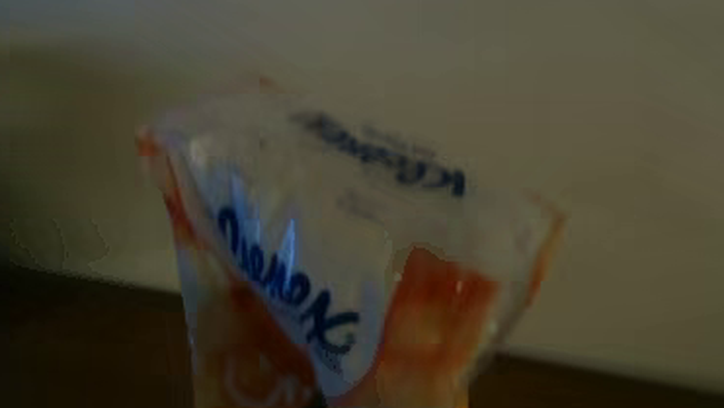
What's the as-the-crow-flies distance from the point at column 194, row 16 to the point at column 321, row 77? Give it in millimetres.
40mm
Give the depth of the point at column 194, row 16 relative to the camera. Give it in millimetres.
171mm
depth from camera for the point at column 321, row 77
Give it in millimetres.
188mm
Determine whether the point at column 660, row 164 or the point at column 508, row 20 is closer to the camera.
The point at column 508, row 20
Which one's nearer, the point at column 576, row 401 or the point at column 416, row 53?
The point at column 416, row 53
What depth does the camera see the point at column 12, row 184 at? Give it in millimetres.
225mm
